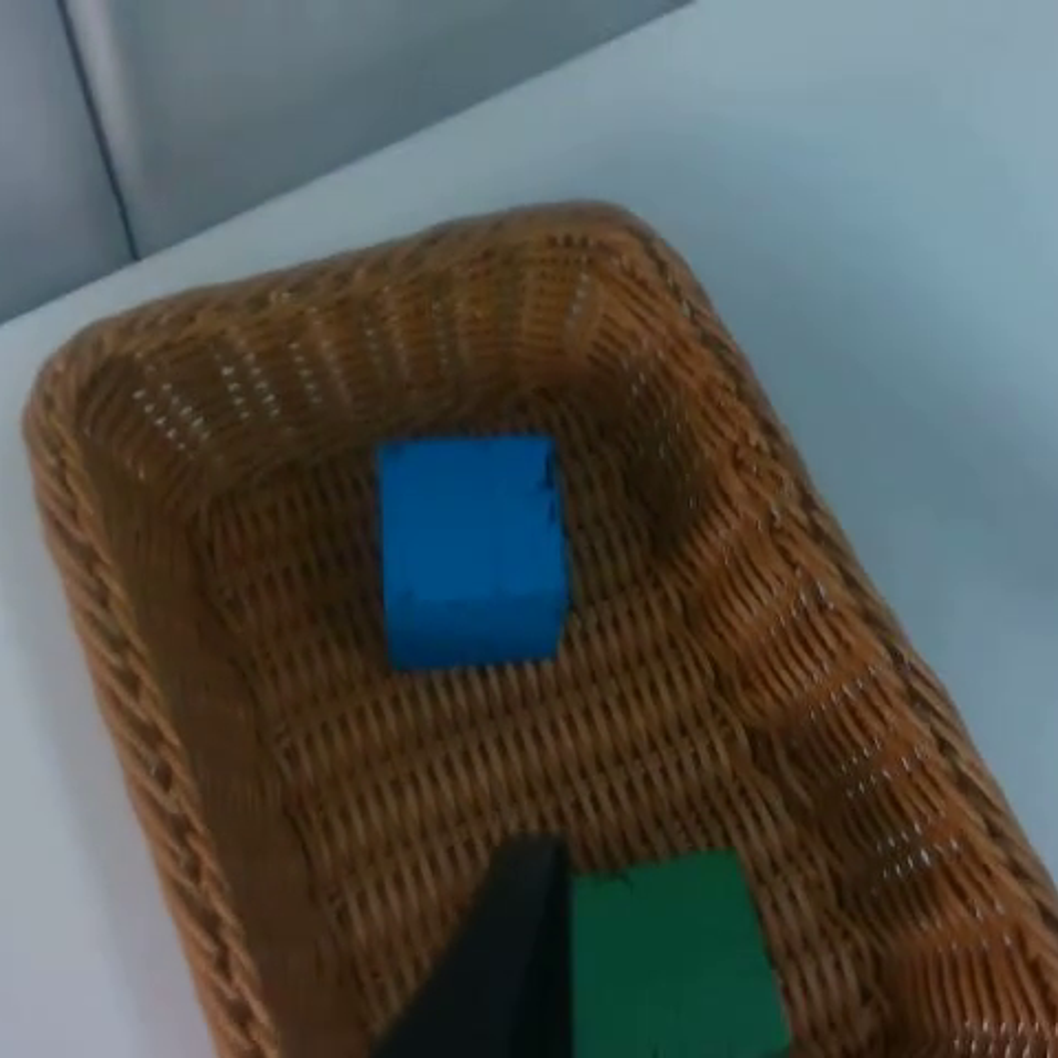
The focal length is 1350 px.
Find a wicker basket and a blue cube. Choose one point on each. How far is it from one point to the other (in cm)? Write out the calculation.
Wicker basket: pixel (739, 695), depth ≈ 40.0 cm
Blue cube: pixel (468, 505), depth ≈ 36.6 cm
Offset in the image plane ≈ 9.5 cm
Depth offset = 40.0 - 36.6 = 3.4 cm
Distance = sqrt(offset in the image plane^2 + depth offset^2) = sqrt(9.5^2 + 3.4^2) = 10.1 cm
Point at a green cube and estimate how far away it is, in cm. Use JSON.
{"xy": [675, 979], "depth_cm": 31.6}
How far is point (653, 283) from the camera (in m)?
0.406
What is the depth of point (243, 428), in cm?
41.0
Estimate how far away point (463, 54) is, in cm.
53.0
